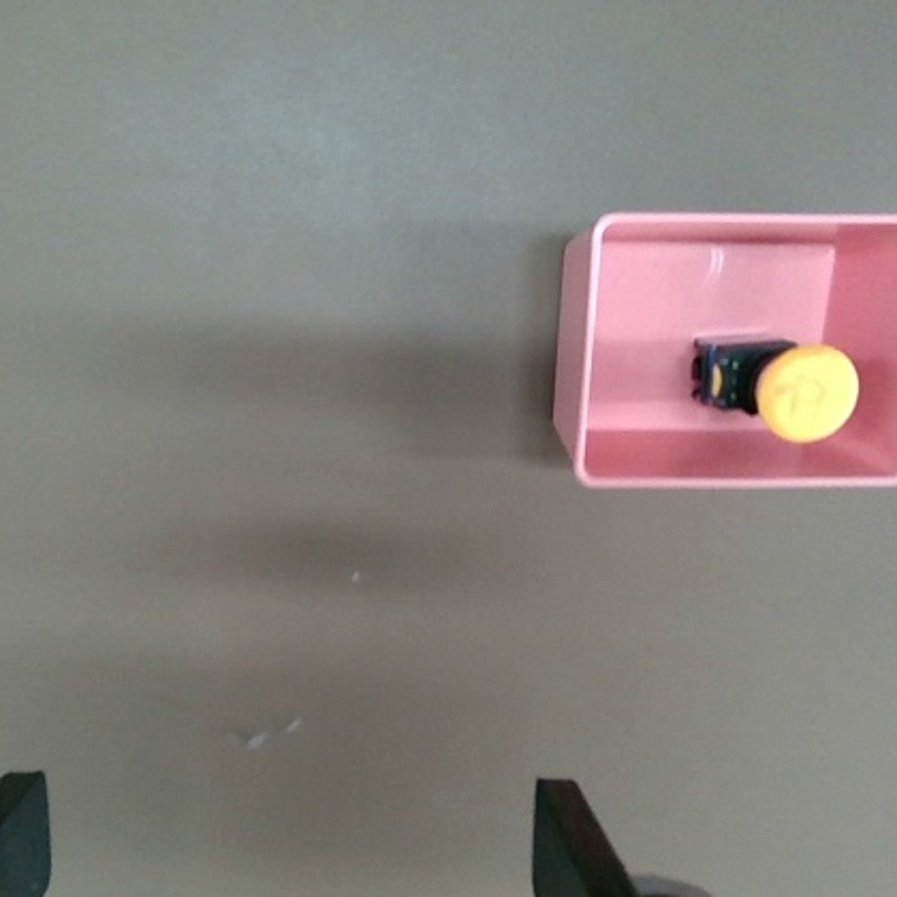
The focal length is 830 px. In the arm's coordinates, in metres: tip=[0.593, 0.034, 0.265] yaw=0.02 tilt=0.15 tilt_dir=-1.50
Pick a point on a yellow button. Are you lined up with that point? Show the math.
Yellow button: pixel (810, 383)
Where the gripper would land: (322, 483)
Offset right in the picture ≈ 0.194 m
Offset up in the picture ≈ 0.059 m
Picture right, in the arm's axes = (cos(yaw), sin(yaw)) = (cos(0.02), sin(0.02)) = (1.000, 0.020)
Picture up, in the arm's axes = (-sin(yaw), cos(yaw)) = (-0.020, 1.000)
Move = offset right × picture right + offset up × picture up = 0.194 × (1.000, 0.020) + 0.059 × (-0.020, 1.000) = (0.193, 0.063) m
Goal = tip + move = (0.593, 0.034) + (0.193, 0.063) = (0.786, 0.097) m
Length of the move = √(0.193² + 0.063²) = 0.203 m
Lined up (within 0.02 m)? 0.203 ≥ 0.02, so no
